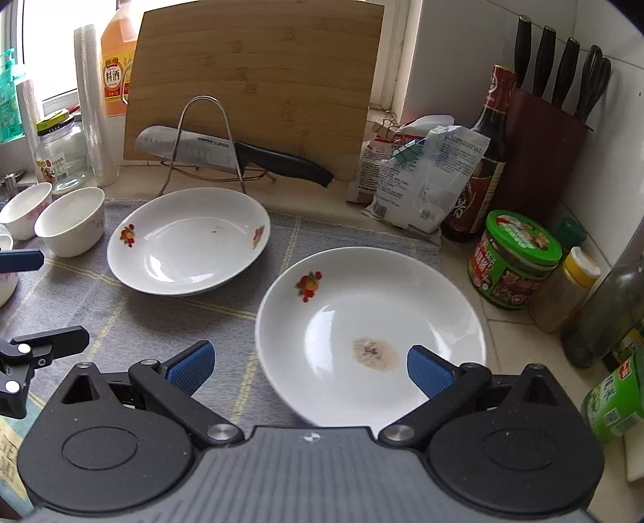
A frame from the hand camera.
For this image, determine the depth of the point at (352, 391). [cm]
In camera coordinates, the point at (352, 391) has a depth of 20.8 cm.
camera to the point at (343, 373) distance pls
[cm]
The depth of the point at (343, 373) is 22.1 cm.
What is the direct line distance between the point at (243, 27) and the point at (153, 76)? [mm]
Straight-line distance, the point at (243, 27) to the point at (153, 76): 148 mm.
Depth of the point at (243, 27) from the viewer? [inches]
The camera is separated from the point at (243, 27) by 11.1 in.
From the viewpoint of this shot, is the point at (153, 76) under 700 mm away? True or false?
true
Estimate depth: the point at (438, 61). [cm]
The distance from the camera to the point at (438, 61) is 31.3 cm.
